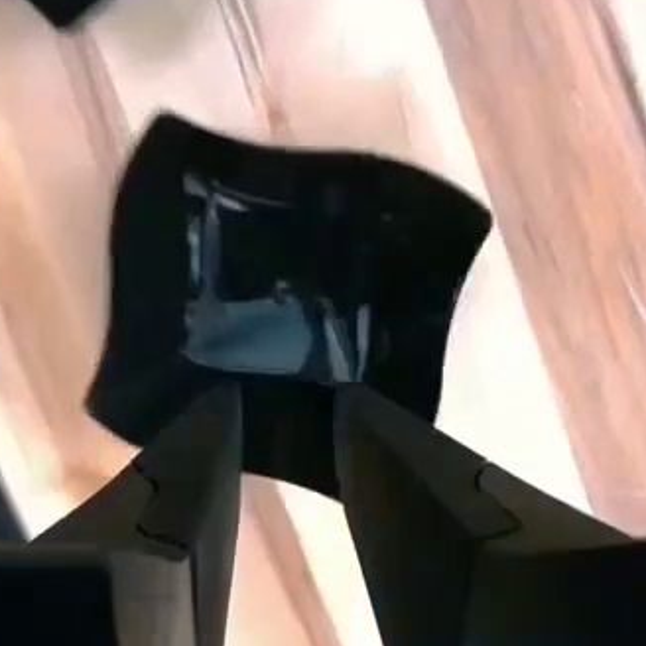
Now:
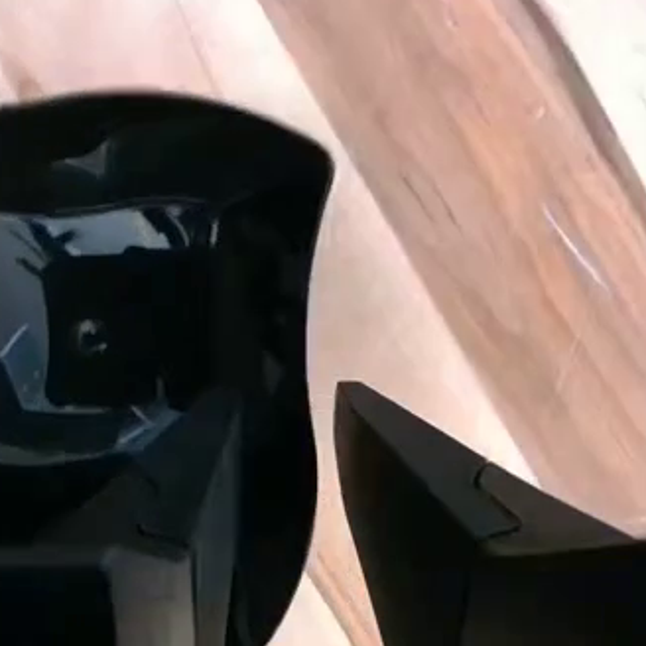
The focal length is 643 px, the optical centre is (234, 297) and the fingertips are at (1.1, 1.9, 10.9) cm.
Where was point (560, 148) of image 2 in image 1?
[642, 227]
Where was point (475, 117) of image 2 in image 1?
[586, 194]
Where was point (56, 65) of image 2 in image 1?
[301, 105]
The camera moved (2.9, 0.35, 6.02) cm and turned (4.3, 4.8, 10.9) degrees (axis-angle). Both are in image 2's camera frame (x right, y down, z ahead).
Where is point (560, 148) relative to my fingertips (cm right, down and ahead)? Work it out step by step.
Same point in image 1: (642, 227)
Lens distortion: small
Corrected for the turn = (642, 227) rotated by (-4.3, -4.8, -10.9) degrees = (552, 211)
Disparity in y = 211 − 148 = 63 px
Pixels from centre = 211 − 297 = -86 px
Depth = (focal length × move down − pixels from centre × move ahead) / disparity = (643 × 0.35 − (-86) × 6.02) / 63 = (225.05 − (-517.72)) / 63 = 742.77 / 63 = 11.8 cm
Right of the camera = (x − centre x) × depth / focal length = (560 − 234) × 11.8 / 643 = 6.0 cm
Down from the camera = (y − centre y) × depth / focal length = (148 − 297) × 11.8 / 643 = -2.7 cm
From the fingertips = (right, down, depth) − fingertips = (6.0, -2.7, 11.8) − (1.1, 1.9, 10.9) = (4.9, -4.6, 0.9) cm
If I closed now, would that point be between the fingertips? no
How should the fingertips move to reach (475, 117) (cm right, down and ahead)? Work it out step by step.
Same point in image 1: (586, 194)
Lens distortion: small
Corrected for the turn = (586, 194) rotated by (-4.3, -4.8, -10.9) degrees = (496, 190)
Disparity in y = 190 − 117 = 73 px
Pixels from centre = 190 − 297 = -107 px
Depth = (focal length × move down − pixels from centre × move ahead) / disparity = (643 × 0.35 − (-107) × 6.02) / 73 = (225.05 − (-644.14)) / 73 = 869.19 / 73 = 11.9 cm
Right of the camera = (x − centre x) × depth / focal length = (475 − 234) × 11.9 / 643 = 4.5 cm
Down from the camera = (y − centre y) × depth / focal length = (117 − 297) × 11.9 / 643 = -3.3 cm
From the fingertips = (right, down, depth) − fingertips = (4.5, -3.3, 11.9) − (1.1, 1.9, 10.9) = (3.4, -5.2, 1.0) cm
If I closed now, would that point be between the fingertips? no
